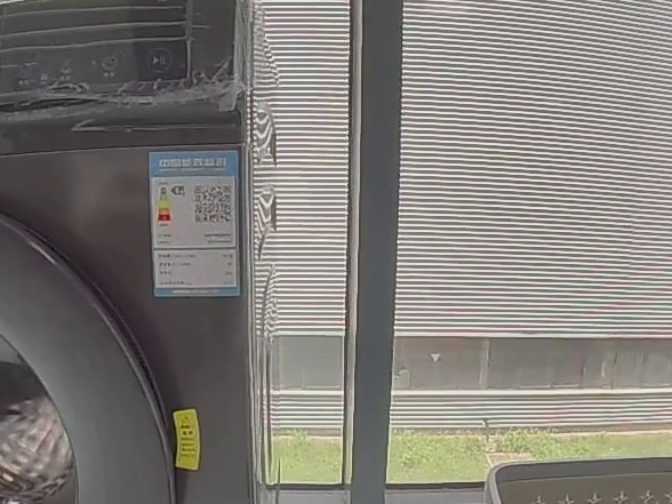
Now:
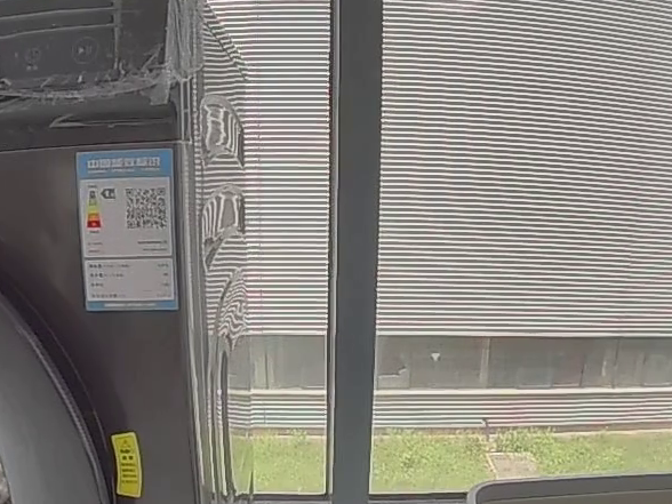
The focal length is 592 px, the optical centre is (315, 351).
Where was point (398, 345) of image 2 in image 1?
[401, 346]
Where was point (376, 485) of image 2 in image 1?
[391, 475]
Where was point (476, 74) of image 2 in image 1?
[486, 81]
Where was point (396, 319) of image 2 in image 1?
[401, 319]
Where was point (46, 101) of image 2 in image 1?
[121, 105]
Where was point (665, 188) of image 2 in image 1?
[666, 190]
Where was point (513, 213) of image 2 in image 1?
[521, 213]
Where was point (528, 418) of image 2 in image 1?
[535, 411]
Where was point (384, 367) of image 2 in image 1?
[394, 365]
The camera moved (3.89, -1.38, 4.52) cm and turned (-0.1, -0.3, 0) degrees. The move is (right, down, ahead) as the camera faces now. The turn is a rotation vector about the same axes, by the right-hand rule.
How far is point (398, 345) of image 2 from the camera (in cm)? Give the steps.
Same point in image 1: (401, 346)
Lens distortion: small
Corrected for the turn = (401, 346) rotated by (0.1, 0.3, 0) degrees = (404, 345)
Shift in x = 404 - 398 = 6 px, too small to triangulate
Depth by eye ≈ 110.9 cm
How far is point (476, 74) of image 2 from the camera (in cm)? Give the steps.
Same point in image 1: (486, 81)
Lens distortion: too large to triangulate
Depth by eye ≈ 95.9 cm
